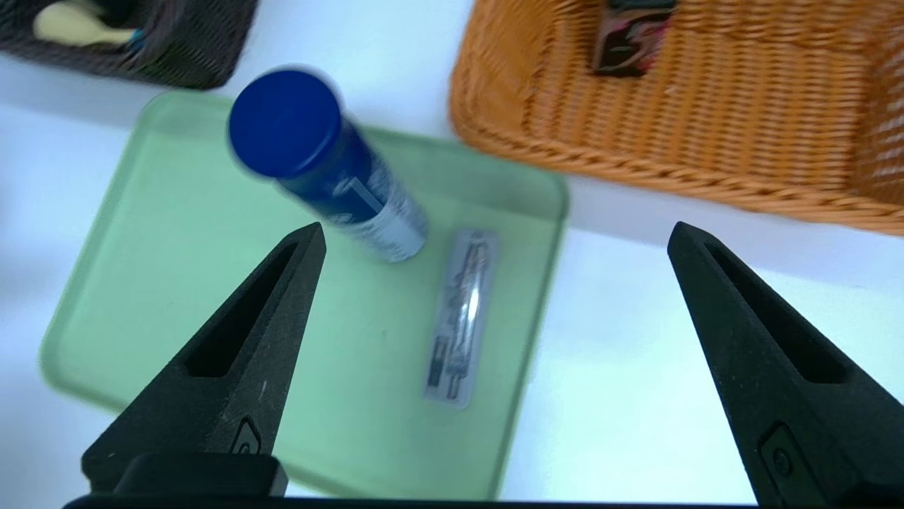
The blue cap has a width of 4.5 centimetres.
Weighing the green tray against the blue cap for camera distance, the nearer is the blue cap.
